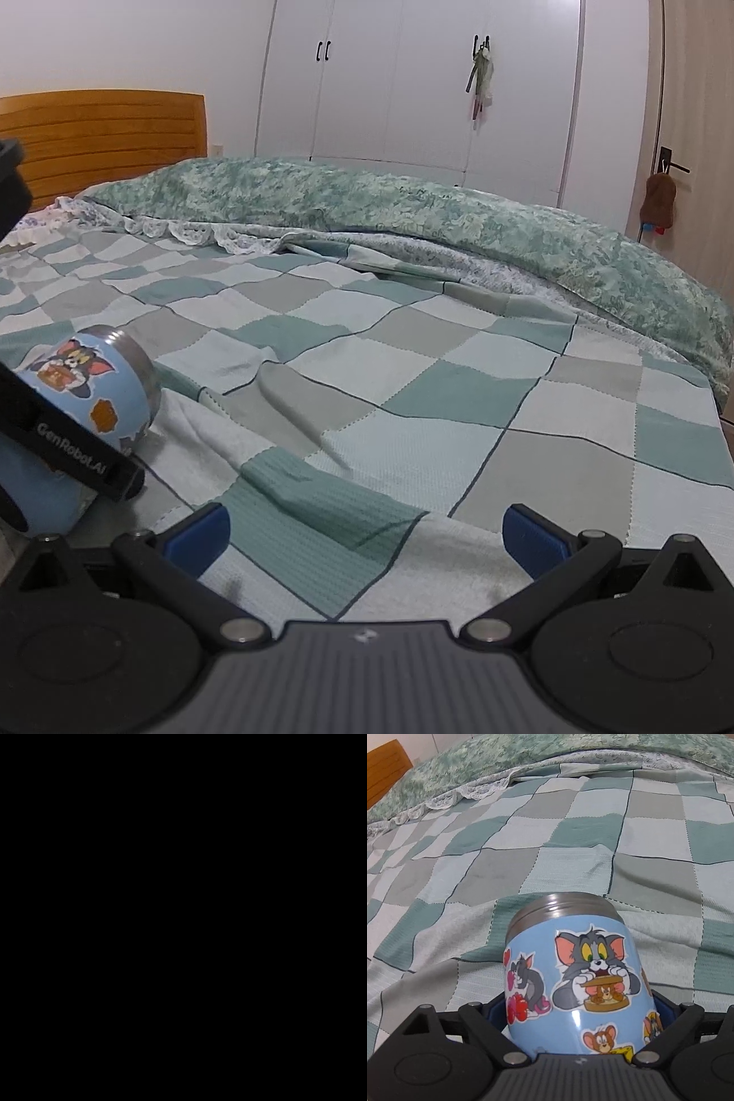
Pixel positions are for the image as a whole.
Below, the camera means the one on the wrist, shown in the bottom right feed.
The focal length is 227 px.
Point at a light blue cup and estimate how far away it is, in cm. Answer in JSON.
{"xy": [580, 986], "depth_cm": 9.0}
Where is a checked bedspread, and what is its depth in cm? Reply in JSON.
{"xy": [644, 834], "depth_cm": 28.6}
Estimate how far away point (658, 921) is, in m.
0.184
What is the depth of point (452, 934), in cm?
20.4
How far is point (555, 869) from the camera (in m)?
0.256
